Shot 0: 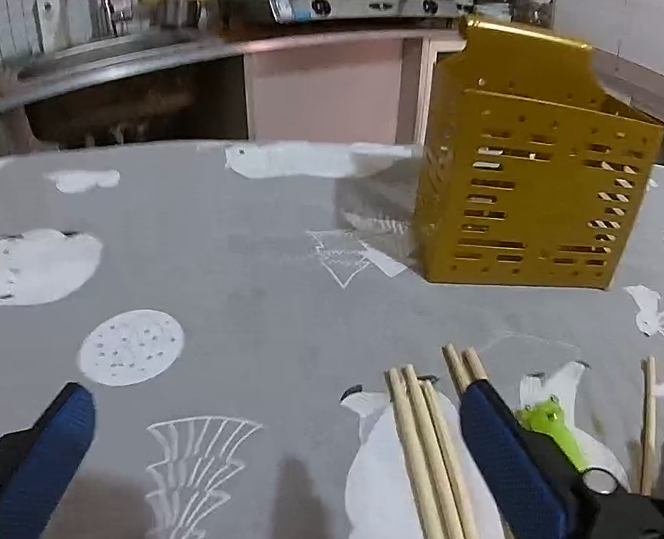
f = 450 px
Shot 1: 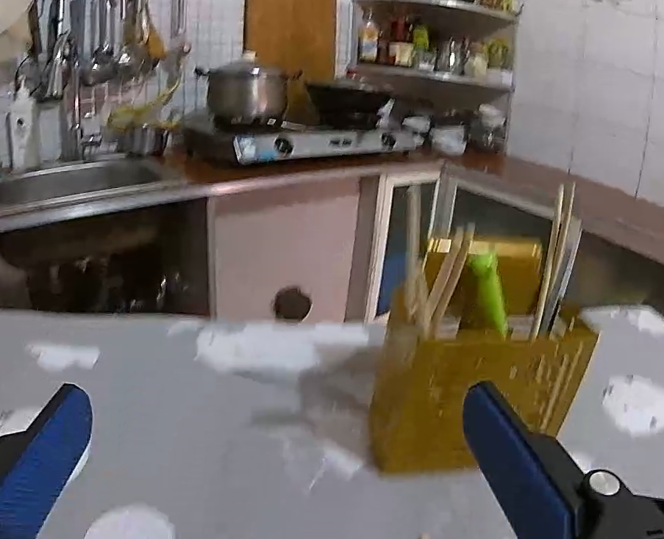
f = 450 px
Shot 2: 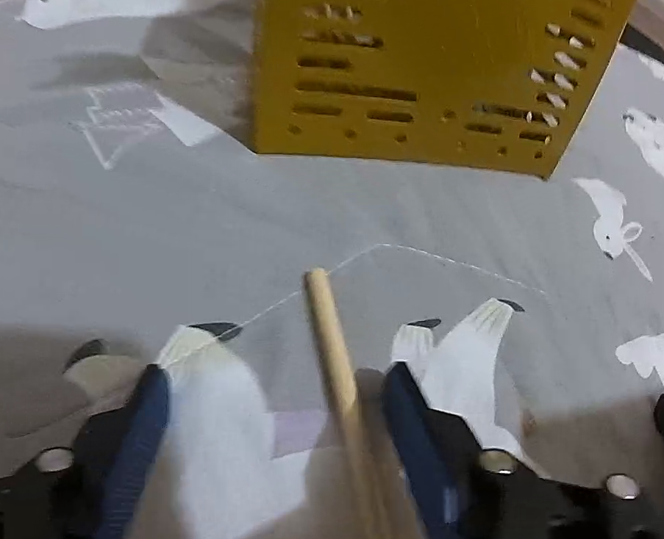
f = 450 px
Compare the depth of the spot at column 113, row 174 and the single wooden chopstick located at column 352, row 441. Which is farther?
the spot at column 113, row 174
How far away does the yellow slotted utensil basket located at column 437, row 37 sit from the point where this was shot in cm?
~14.8 cm
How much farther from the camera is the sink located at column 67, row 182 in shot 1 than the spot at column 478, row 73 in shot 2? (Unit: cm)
82.8 cm
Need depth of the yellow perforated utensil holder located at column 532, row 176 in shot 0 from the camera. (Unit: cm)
~25.3 cm
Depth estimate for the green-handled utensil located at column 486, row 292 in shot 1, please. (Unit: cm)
~33.7 cm
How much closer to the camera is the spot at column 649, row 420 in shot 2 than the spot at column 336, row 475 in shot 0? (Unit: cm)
4.9 cm
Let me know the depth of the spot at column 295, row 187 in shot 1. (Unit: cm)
~125.2 cm
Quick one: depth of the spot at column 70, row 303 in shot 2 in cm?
~12.5 cm
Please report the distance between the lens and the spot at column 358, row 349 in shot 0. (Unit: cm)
~24.9 cm
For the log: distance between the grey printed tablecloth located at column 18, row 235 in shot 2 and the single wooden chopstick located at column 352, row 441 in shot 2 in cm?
~13.2 cm
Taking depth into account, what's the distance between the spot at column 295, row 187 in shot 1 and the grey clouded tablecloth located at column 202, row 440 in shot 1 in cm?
~99.0 cm
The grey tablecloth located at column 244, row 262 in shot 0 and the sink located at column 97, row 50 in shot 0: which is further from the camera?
the sink
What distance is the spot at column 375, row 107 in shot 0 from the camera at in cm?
~133.4 cm
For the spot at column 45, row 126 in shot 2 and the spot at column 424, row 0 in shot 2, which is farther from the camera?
the spot at column 45, row 126 in shot 2
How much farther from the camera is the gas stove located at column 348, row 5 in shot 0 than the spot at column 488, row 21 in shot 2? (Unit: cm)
94.1 cm
